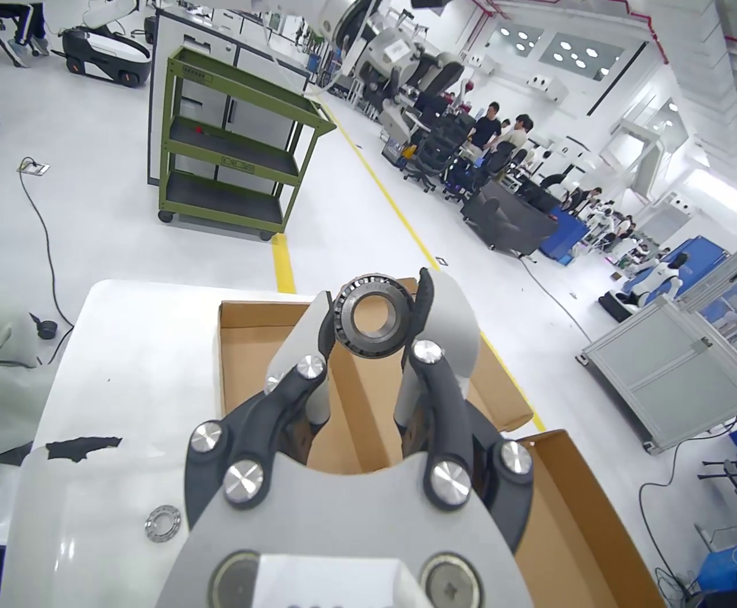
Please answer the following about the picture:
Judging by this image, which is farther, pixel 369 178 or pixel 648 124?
pixel 648 124

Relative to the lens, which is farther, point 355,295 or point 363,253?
point 363,253

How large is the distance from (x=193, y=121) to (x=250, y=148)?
29.4 cm

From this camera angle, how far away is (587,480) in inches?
11.58

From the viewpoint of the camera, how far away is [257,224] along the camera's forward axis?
151.2cm

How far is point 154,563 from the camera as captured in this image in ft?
0.899

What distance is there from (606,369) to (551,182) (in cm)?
187.8

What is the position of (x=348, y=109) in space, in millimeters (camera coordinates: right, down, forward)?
(-230, -3263, 4791)

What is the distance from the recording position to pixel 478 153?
3.526 metres

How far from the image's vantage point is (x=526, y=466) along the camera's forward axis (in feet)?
0.209

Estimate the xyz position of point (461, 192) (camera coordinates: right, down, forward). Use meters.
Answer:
(1.370, -1.383, 3.732)

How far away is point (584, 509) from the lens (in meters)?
0.296

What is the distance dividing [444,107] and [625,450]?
3.616 meters

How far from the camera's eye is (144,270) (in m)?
1.151

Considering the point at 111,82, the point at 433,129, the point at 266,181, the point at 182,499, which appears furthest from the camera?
the point at 433,129

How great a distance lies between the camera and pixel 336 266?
1.711 metres

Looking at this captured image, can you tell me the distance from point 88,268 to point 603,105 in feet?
24.716
